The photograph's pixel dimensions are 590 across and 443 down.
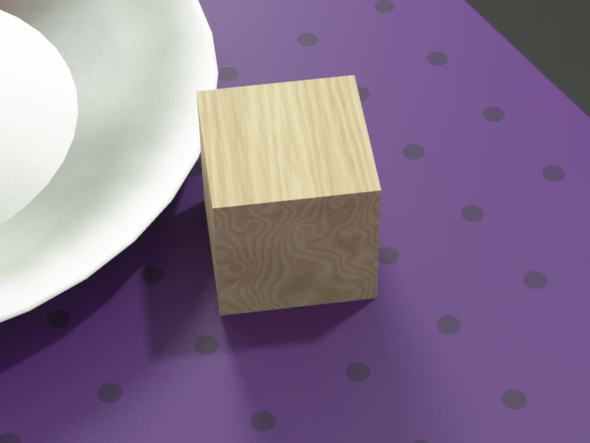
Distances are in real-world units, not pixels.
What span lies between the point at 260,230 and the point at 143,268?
0.061 m

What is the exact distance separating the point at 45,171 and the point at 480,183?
0.156m

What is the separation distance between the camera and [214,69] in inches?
24.24

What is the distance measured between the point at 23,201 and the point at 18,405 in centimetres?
8.6

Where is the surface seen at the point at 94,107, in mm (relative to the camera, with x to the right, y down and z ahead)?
(-74, -42, 626)

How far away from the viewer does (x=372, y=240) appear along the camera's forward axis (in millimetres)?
549

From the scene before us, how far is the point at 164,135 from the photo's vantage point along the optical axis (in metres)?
0.600

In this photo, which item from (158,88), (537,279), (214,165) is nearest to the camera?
(214,165)

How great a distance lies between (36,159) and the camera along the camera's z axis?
61.1 cm

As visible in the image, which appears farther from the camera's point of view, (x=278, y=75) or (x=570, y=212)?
(x=278, y=75)

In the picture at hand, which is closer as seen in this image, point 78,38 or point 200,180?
point 200,180

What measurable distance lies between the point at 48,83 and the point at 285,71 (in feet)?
0.295

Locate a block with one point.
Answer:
[289,194]

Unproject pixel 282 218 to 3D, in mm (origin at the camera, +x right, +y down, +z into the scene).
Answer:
(-4, -1, 535)

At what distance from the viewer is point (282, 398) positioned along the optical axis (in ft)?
1.784

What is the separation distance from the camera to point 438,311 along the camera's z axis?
56.7 centimetres

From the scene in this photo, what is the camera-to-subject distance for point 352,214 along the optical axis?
0.538m

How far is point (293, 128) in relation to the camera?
550mm
